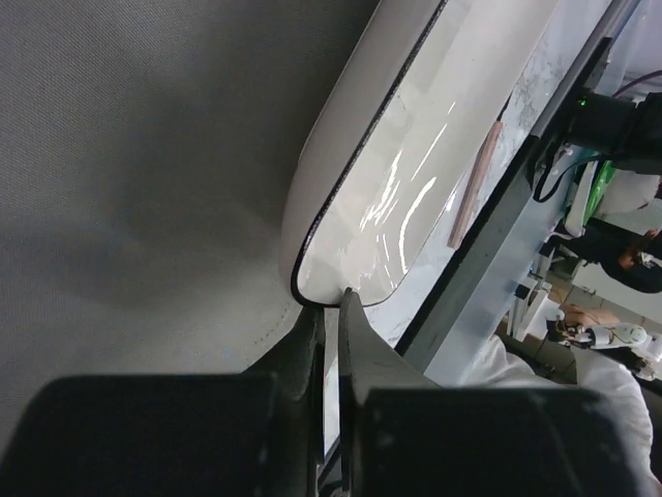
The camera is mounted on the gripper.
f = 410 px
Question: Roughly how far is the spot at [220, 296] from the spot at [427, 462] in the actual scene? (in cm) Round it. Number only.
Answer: 13

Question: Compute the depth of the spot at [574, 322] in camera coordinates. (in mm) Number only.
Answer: 1074

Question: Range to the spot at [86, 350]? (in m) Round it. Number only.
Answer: 0.12

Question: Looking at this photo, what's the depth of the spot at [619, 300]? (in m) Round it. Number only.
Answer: 3.90

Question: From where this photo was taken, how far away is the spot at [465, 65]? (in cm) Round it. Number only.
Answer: 19

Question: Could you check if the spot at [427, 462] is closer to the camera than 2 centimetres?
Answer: No

